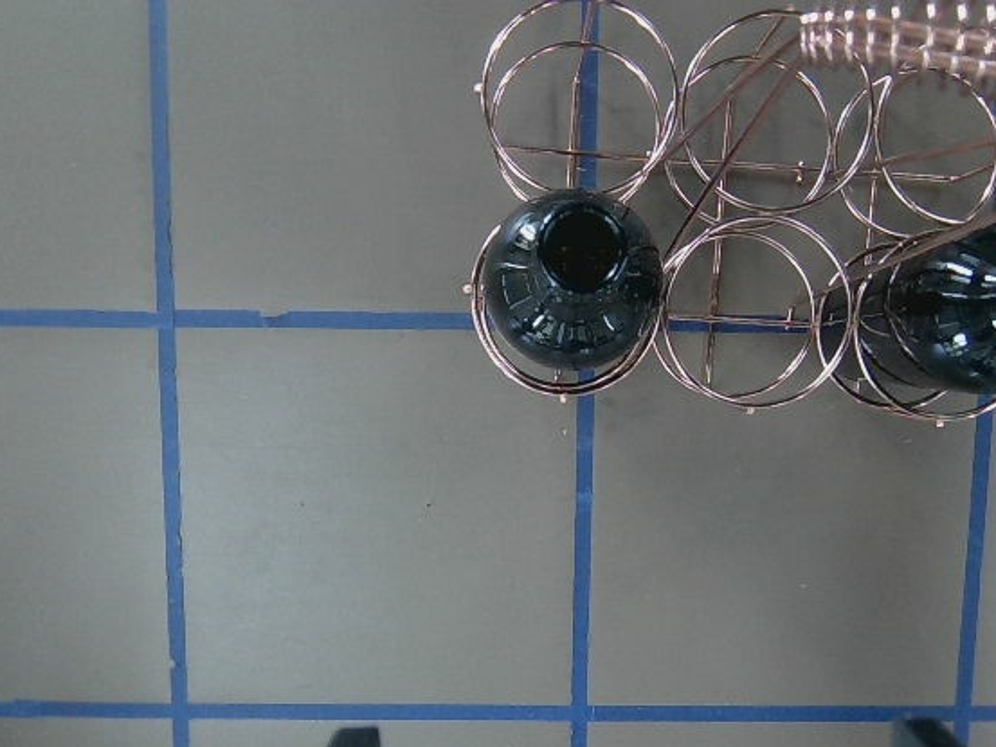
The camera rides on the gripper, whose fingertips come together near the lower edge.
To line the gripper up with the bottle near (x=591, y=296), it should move 5 mm to the left and 92 mm up.
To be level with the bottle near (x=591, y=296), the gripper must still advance 112 mm.
